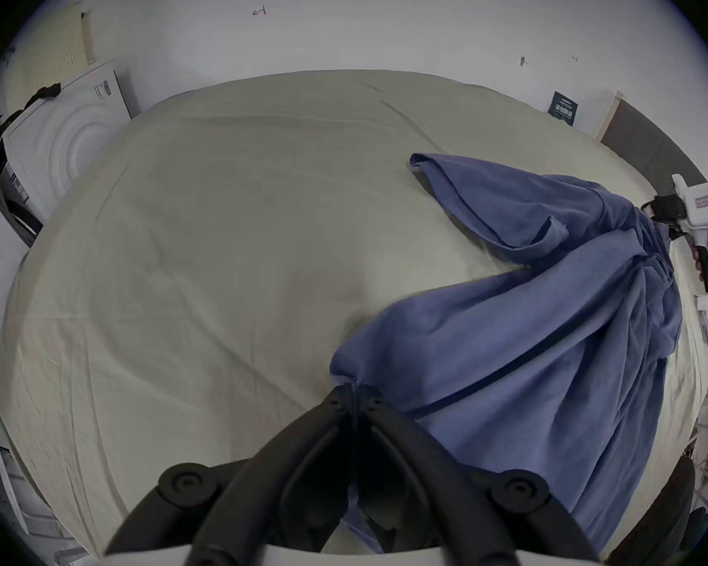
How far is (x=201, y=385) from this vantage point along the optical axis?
10.3 centimetres

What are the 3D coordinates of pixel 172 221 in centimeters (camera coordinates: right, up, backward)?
(-15.8, 5.4, -16.4)

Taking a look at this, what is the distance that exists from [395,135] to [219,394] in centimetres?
28.7

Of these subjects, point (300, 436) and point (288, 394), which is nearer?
point (300, 436)

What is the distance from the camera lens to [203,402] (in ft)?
0.324

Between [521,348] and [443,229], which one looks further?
[443,229]

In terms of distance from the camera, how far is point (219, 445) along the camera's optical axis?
0.290 feet

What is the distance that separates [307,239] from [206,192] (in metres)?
0.121

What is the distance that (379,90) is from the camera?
362 millimetres

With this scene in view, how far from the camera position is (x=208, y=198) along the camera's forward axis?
177 millimetres

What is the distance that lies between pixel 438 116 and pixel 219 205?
332 millimetres

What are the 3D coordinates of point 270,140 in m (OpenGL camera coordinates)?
(-0.094, 0.160, -0.227)

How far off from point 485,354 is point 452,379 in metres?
0.025

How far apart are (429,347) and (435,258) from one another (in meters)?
0.059

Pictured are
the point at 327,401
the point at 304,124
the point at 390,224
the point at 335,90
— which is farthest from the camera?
the point at 335,90

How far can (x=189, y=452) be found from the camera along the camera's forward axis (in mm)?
84

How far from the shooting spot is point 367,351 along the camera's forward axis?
0.116 metres

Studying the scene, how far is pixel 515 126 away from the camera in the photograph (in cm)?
33.6

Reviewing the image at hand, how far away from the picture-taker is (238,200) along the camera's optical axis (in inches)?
6.80

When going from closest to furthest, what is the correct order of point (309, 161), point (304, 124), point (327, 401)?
1. point (327, 401)
2. point (309, 161)
3. point (304, 124)

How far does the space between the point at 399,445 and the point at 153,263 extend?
20.0cm

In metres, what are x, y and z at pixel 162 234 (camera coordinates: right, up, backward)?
(-0.162, 0.043, -0.157)

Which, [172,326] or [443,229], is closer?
[172,326]
